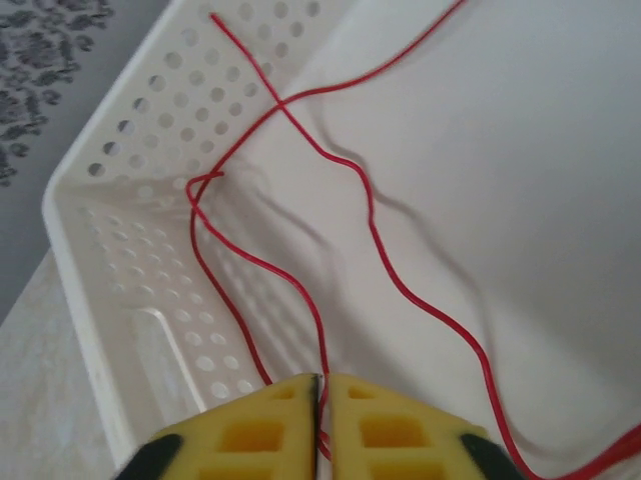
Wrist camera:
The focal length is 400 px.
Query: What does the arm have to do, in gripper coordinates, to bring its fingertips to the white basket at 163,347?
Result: left by 6.9 centimetres / down by 4.3 centimetres / forward by 6.7 centimetres
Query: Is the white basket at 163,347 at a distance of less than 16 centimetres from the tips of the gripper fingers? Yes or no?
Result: yes
